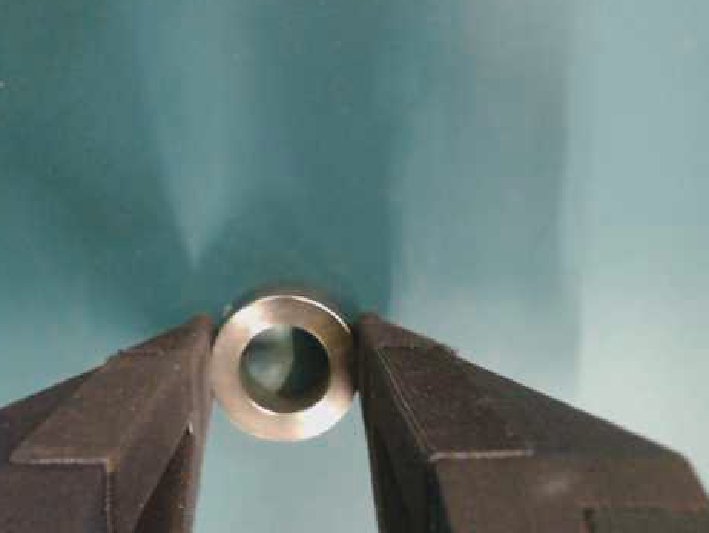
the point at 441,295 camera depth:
6.8 inches.
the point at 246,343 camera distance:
6.8 inches.
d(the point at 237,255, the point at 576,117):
2.4 inches.
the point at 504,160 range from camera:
6.6 inches.
